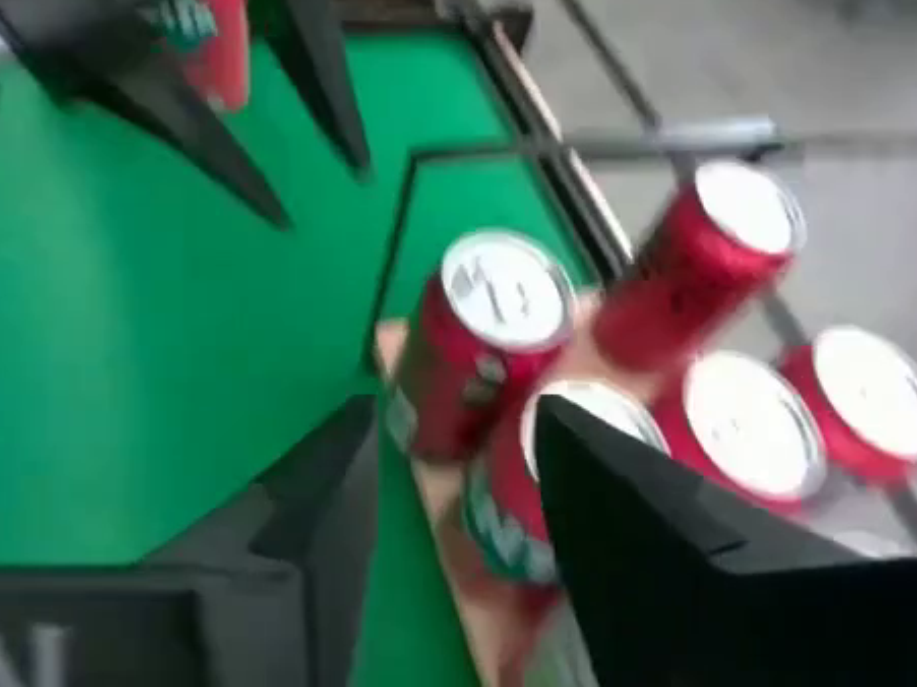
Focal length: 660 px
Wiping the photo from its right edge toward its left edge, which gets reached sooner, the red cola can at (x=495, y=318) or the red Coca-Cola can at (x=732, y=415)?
The red Coca-Cola can.
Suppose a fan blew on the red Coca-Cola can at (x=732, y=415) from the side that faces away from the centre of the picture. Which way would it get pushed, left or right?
Left.
